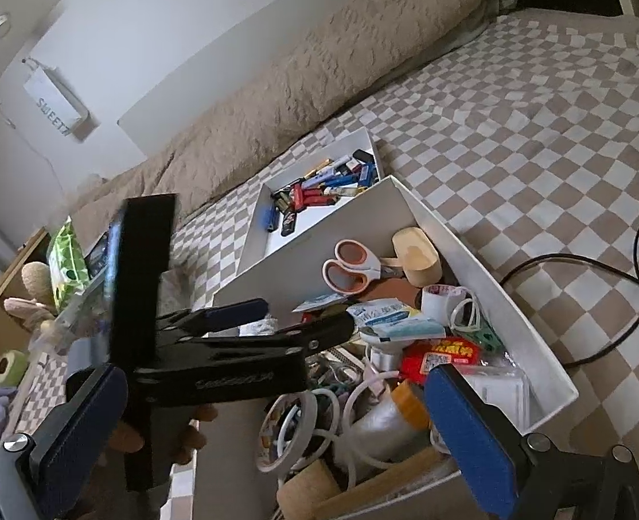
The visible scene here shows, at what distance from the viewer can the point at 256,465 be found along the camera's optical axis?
0.30 m

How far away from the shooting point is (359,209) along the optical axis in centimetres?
40.4

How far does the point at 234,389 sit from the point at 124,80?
1340 millimetres

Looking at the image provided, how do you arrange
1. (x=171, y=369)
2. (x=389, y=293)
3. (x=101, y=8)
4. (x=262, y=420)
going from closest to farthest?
1. (x=171, y=369)
2. (x=262, y=420)
3. (x=389, y=293)
4. (x=101, y=8)

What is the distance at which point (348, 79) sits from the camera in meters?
0.86

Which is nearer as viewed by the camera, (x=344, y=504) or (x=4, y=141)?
(x=344, y=504)

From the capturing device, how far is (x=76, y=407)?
0.07m

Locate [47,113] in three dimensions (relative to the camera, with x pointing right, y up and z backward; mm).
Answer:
(-982, 557, -943)

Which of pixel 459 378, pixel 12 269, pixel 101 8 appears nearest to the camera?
pixel 459 378

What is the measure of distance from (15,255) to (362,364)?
1.78m

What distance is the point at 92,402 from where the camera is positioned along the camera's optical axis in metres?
0.08

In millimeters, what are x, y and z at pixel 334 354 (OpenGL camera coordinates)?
(16, -94, -347)

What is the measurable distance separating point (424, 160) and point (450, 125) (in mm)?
110

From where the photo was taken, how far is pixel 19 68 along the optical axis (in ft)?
2.86

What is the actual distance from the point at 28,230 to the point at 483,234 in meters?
1.81

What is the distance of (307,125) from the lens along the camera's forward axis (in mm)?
940

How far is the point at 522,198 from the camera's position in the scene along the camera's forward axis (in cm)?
39.2

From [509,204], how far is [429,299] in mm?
193

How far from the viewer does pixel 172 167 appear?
1066mm

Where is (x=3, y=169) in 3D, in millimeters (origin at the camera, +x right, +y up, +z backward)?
(-1405, 428, -1088)

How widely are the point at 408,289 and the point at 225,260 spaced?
466mm

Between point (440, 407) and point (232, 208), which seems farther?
point (232, 208)
